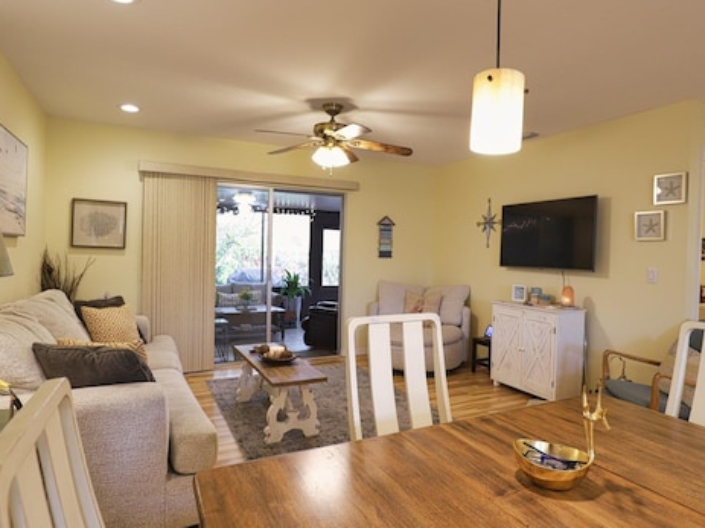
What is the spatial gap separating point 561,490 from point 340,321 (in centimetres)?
488

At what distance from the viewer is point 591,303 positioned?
422cm

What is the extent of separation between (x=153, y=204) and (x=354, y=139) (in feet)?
7.64

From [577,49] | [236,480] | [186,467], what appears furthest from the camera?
[577,49]

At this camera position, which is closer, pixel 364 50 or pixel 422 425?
pixel 422 425

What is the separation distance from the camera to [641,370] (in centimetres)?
378

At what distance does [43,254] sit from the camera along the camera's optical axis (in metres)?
4.40

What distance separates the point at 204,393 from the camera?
4.27 m

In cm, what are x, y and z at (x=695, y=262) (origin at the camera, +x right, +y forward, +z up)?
(257, 346, 1)

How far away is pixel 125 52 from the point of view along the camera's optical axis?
9.62 feet

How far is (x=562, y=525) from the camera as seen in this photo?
1.00m

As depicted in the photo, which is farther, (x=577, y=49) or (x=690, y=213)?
(x=690, y=213)

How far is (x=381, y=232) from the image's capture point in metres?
6.07

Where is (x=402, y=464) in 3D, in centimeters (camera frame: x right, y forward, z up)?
(14, 127, -54)

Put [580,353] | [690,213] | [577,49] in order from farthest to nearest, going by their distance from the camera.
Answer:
[580,353], [690,213], [577,49]

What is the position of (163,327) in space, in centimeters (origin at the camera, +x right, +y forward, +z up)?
(-193, 492, -65)

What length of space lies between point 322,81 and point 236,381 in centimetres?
291

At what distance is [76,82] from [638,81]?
3.97 m

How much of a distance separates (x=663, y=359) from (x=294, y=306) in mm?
4316

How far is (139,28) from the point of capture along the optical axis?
2.61 meters

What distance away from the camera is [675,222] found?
351 cm

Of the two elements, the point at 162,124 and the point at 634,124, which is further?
the point at 162,124

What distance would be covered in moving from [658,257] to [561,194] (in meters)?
1.16
